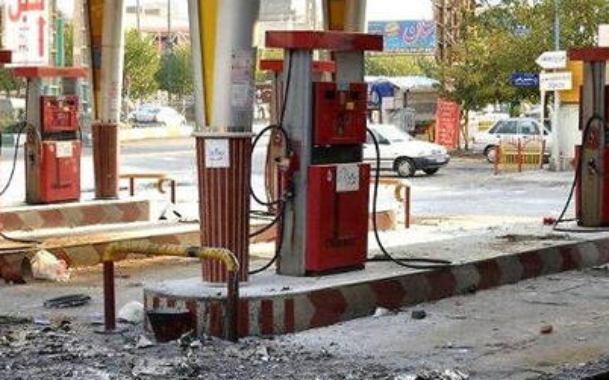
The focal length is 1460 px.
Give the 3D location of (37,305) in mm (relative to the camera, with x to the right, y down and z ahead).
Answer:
(-2717, 1171, 14916)

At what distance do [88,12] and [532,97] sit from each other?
91.6 feet

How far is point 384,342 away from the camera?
12053mm

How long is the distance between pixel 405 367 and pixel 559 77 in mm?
29922

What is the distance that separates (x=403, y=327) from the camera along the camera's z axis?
1287 centimetres

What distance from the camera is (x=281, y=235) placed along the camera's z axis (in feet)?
45.5

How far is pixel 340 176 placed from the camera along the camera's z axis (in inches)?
544

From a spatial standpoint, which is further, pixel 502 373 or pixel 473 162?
pixel 473 162

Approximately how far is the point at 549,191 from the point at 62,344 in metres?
21.7

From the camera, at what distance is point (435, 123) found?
2130 inches

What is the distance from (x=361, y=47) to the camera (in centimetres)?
1394

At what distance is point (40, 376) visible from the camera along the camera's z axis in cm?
1082

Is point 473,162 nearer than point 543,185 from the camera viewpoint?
No

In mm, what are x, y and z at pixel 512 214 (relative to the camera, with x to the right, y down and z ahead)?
(3742, 435, 26027)

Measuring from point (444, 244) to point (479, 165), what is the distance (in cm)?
2806

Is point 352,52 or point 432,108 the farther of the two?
point 432,108

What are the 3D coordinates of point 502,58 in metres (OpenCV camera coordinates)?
(7.14, -4.76, 52.35)

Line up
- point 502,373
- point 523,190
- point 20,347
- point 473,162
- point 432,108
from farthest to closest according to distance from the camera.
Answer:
point 432,108 > point 473,162 > point 523,190 > point 20,347 > point 502,373

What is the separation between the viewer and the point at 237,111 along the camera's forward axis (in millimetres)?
13606

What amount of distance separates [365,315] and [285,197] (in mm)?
1342

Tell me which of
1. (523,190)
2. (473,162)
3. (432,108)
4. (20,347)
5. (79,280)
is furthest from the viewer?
(432,108)

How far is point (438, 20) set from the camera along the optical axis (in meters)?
66.9

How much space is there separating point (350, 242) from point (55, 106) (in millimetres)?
10518
